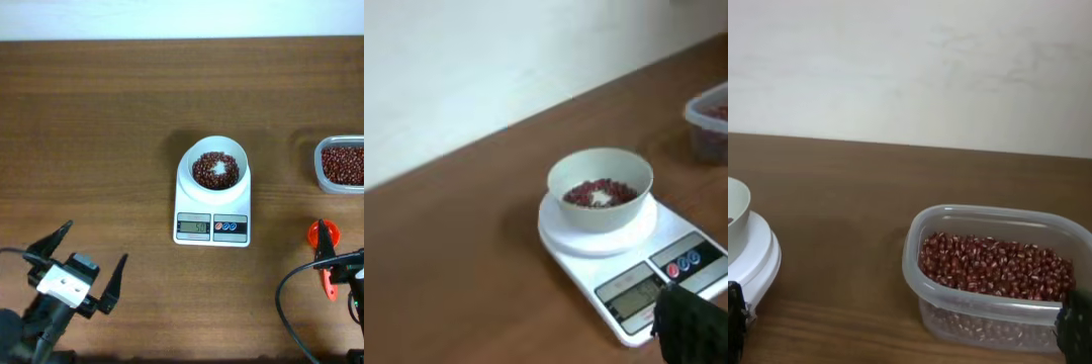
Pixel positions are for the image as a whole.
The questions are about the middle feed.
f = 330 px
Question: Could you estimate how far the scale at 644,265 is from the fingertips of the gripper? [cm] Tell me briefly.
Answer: Straight-line range from the fingertips to the scale at 644,265: 29.9 centimeters.

